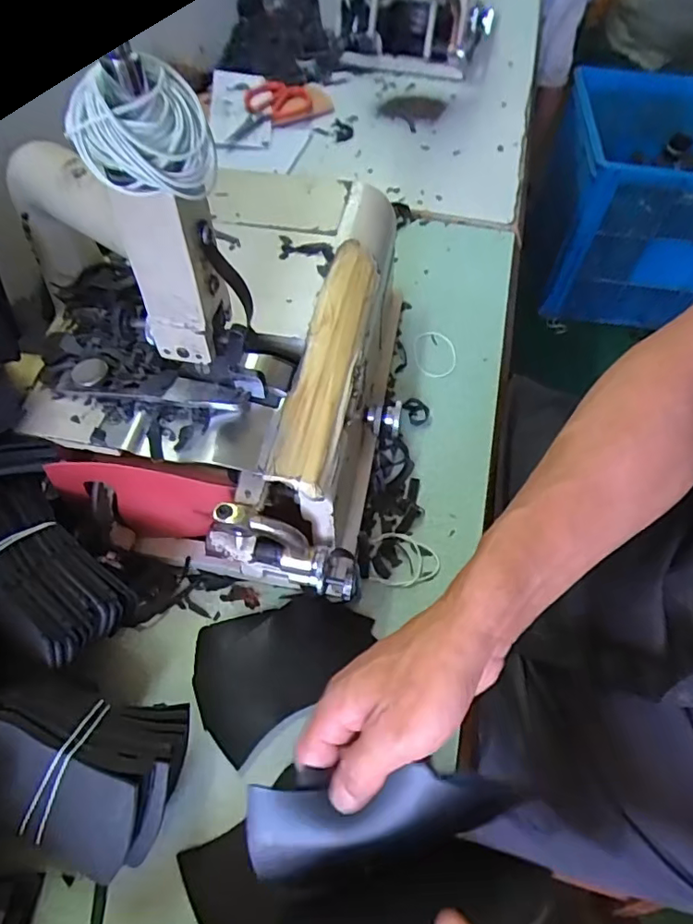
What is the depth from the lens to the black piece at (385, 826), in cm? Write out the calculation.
Opposite edges: (247, 851), (513, 790)
Real span parallel to the image plane: about 14.4 cm
Span in the image = sqrt((513 - 247)^2 + (851 - 790)^2) = 273 px
Focal length: about 550 px
Depth = focal length * real span / span in the image = 550 * 14.4 / 273 = 29.0 cm
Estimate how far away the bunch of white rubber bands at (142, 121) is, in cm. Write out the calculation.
Opposite edges: (64, 128), (210, 128)
Real span parallel to the image plane: about 6.7 cm
Span in the image = 210 - 64 = 146 px
Depth = focal length * real span / span in the image = 550 * 6.7 / 146 = 25.2 cm
